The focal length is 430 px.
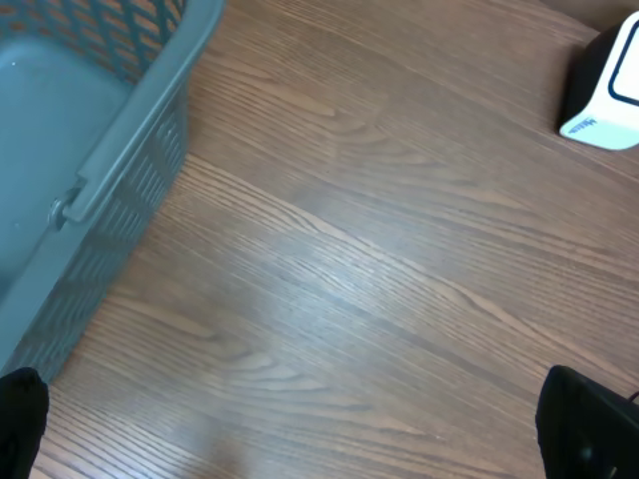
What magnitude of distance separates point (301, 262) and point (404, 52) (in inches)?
11.04

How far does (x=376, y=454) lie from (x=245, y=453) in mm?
140

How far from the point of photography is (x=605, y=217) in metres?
0.548

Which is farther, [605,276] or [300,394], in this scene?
[605,276]

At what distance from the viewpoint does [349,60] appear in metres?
0.513

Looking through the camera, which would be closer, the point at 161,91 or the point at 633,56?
the point at 161,91

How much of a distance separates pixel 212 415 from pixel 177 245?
18.3 centimetres

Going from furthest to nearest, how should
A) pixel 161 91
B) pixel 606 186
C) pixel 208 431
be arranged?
pixel 606 186 > pixel 208 431 > pixel 161 91

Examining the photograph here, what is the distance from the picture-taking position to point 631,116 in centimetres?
49.6

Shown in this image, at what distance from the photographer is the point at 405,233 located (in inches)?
19.74

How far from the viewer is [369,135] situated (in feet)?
1.662

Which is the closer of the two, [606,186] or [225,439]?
[225,439]

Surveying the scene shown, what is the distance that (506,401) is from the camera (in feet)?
1.646

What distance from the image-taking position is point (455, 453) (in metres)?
0.485

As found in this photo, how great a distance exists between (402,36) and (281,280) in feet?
1.067

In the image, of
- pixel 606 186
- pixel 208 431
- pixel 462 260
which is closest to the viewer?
pixel 208 431

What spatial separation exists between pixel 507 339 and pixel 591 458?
462 mm

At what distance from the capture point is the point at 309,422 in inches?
18.13

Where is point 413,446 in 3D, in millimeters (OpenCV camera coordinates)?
(100, 225, 477)

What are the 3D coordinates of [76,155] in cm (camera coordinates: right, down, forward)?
(-26.3, -9.2, 44.3)

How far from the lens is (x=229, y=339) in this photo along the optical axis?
45.4 centimetres

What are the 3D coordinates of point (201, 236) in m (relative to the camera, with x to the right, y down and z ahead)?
(-0.128, -0.004, 0.460)

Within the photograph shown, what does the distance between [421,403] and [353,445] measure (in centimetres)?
8.7
